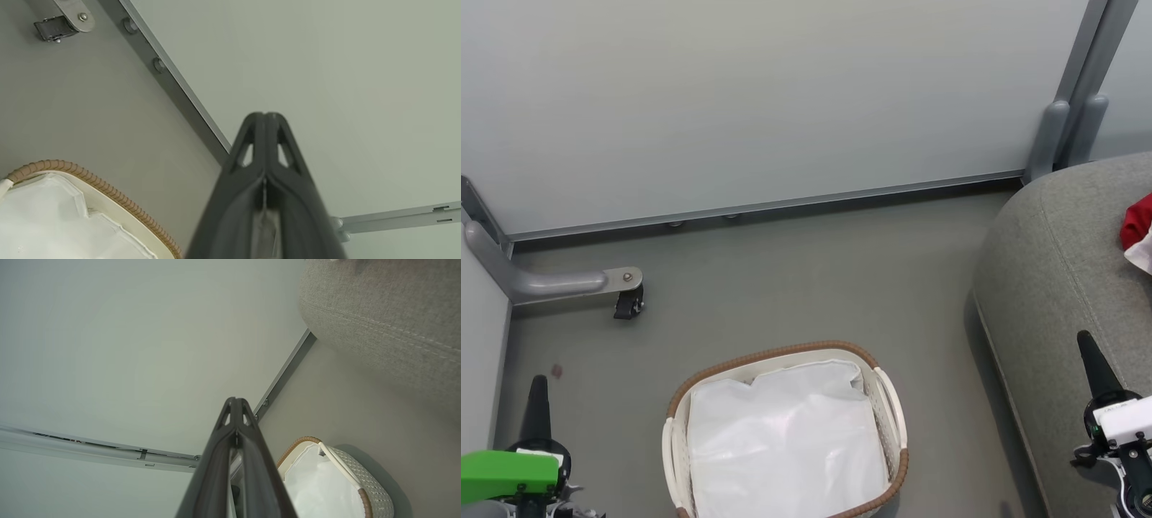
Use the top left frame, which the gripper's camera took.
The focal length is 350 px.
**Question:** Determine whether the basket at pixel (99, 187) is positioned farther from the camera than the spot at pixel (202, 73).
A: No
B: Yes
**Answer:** A

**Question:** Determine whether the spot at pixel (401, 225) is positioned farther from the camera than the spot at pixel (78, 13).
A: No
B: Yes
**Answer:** B

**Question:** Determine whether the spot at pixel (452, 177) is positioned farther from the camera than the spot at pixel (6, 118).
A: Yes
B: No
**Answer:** A

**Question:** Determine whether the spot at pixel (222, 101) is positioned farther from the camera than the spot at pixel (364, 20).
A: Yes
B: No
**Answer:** A

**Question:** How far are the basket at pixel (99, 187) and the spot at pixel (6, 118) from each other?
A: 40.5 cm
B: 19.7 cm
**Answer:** B

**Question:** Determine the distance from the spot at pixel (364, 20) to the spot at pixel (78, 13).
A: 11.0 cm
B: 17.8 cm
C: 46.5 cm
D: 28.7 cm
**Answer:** C

